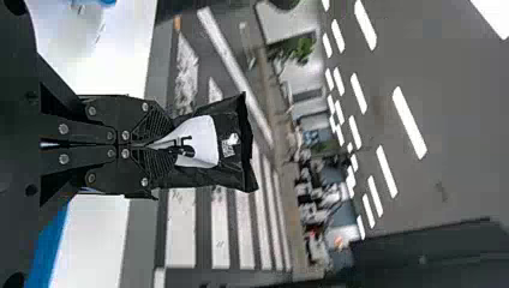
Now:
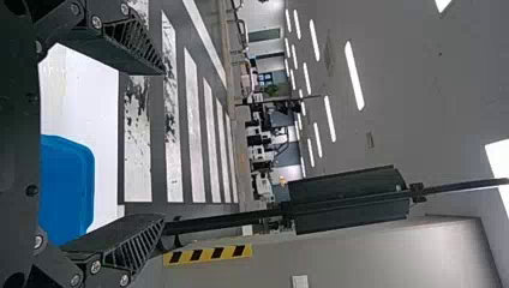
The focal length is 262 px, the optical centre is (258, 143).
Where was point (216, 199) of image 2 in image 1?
[267, 265]
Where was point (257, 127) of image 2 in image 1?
[307, 185]
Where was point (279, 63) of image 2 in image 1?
[323, 120]
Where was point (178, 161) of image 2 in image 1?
[224, 221]
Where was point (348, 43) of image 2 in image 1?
[398, 89]
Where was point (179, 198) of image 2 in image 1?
[225, 263]
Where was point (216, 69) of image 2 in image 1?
[262, 129]
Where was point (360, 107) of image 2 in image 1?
[421, 155]
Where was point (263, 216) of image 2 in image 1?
[321, 286]
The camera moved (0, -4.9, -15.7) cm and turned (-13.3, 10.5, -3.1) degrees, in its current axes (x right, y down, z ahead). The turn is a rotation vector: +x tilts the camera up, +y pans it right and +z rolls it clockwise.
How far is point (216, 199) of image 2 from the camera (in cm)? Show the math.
Same point in image 1: (267, 265)
Lens distortion: small
With the camera's turn undone = (267, 265) rotated by (13.3, -10.5, 3.1) degrees = (215, 197)
Parallax in y = 197 - 199 = -2 px, too small to triangulate
Depth by eye: about 444.1 cm
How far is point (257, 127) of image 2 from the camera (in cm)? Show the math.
Same point in image 1: (307, 185)
Lens distortion: small
With the camera's turn undone = (307, 185) rotated by (13.3, -10.5, 3.1) degrees = (257, 125)
Parallax in y = 125 - 127 = -2 px, too small to triangulate
Depth by eye: about 821.9 cm
